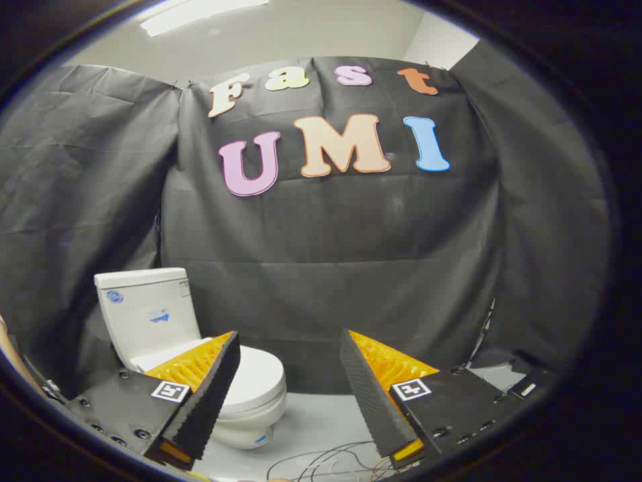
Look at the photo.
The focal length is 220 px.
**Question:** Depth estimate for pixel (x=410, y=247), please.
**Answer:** It's 74.3 cm away.

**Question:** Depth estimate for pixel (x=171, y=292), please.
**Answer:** It's 55.8 cm away.

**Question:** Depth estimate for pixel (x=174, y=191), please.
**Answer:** It's 80.7 cm away.

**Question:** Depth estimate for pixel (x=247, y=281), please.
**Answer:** It's 83.0 cm away.

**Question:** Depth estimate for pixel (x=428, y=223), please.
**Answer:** It's 72.0 cm away.

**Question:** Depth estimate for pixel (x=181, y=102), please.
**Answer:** It's 74.6 cm away.

